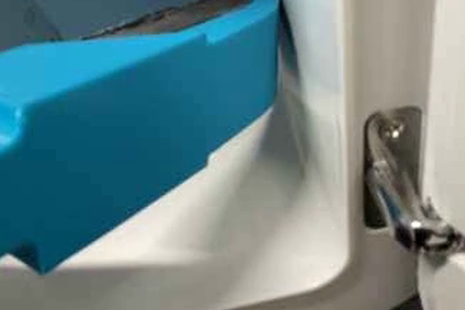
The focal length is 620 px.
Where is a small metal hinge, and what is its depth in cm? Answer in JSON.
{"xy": [393, 129], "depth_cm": 12.3}
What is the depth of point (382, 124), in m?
0.12
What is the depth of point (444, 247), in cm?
12.0
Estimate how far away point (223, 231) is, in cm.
16.0
